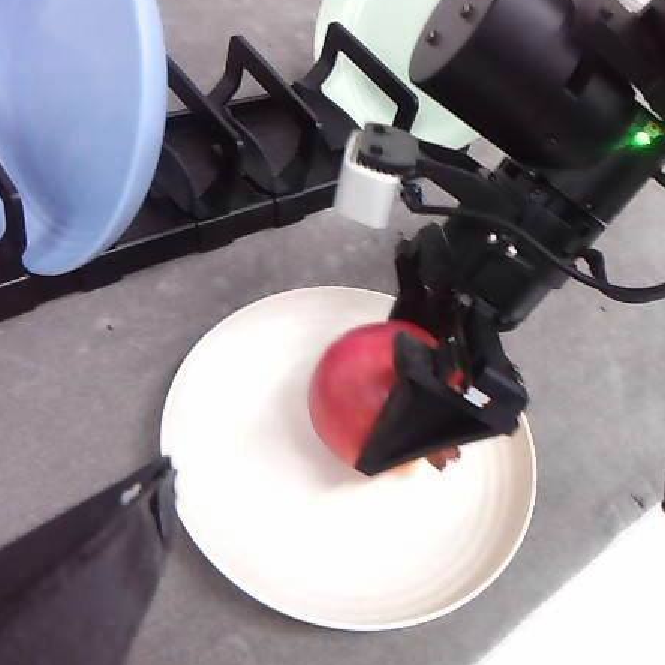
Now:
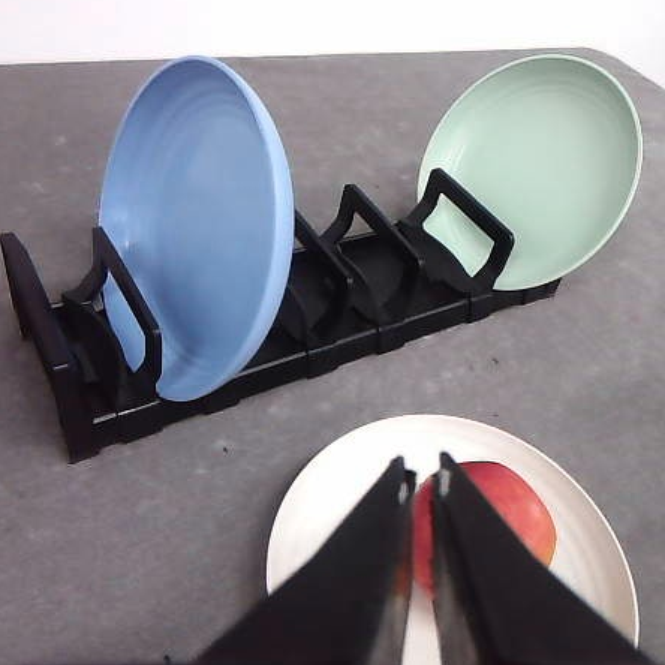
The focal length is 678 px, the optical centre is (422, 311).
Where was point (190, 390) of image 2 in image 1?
[62, 262]
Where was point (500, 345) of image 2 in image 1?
[406, 217]
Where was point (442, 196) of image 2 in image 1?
[341, 55]
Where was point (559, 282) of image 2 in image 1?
[466, 151]
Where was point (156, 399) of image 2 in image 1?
[24, 273]
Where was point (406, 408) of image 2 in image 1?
[309, 281]
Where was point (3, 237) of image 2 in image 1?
out of view
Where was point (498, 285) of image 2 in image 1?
hidden
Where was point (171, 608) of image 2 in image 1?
[59, 489]
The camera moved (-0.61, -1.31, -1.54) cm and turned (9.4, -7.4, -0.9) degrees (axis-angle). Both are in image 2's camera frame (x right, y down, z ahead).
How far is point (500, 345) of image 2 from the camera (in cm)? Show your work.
Match in image 1: (406, 217)
Lens distortion: small
Corrected for the turn = (406, 217) rotated by (-9.4, 7.4, 0.9) degrees = (494, 329)
Parallax in y = 329 - 345 = -16 px
Pixels from centre = 329 - 311 = 18 px
Depth = (focal length * move down - pixels from centre * move ahead) / parallax = (678 * (-1.31) - 18 * (-1.54)) / (-16) = (-888.18 - (-27.72)) / (-16) = -860.46 / (-16) = 53.8 cm
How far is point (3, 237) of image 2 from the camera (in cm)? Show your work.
Match in image 1: out of view, so can't triangulate
Depth ≈ 40.3 cm
